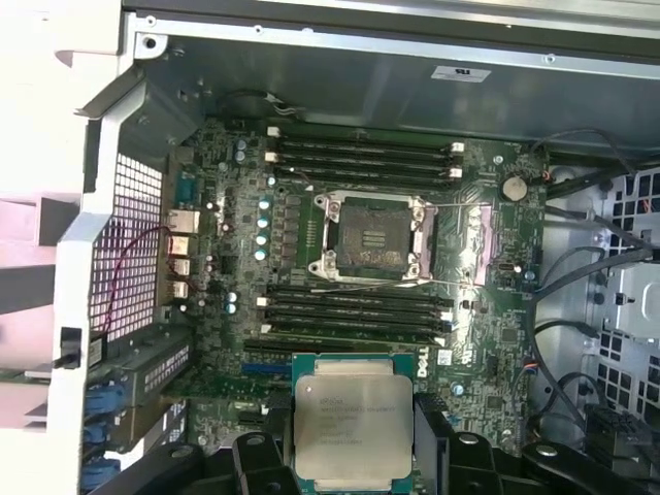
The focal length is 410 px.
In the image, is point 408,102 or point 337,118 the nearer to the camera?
point 408,102

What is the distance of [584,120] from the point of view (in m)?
0.283

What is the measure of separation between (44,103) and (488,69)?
0.358 metres

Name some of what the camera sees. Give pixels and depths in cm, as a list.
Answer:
- processor socket [373, 237]: 34.0 cm
- CPU [353, 423]: 14.4 cm

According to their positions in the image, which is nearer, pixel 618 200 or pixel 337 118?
pixel 337 118

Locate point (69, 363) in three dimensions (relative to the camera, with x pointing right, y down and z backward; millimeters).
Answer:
(-122, 52, -188)

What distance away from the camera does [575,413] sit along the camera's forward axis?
1.073 ft

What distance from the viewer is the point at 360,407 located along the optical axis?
144 millimetres

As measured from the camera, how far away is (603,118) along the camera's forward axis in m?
0.272

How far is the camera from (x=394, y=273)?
342 mm

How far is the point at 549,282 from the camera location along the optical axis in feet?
1.180

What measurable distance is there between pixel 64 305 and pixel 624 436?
343 mm

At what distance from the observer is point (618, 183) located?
349 millimetres

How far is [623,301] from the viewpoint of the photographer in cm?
26.3

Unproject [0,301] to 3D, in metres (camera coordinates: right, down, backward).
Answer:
(-0.205, 0.031, -0.251)

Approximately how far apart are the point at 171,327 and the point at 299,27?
0.795ft

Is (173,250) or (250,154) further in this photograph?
(250,154)

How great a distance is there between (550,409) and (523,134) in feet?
0.766
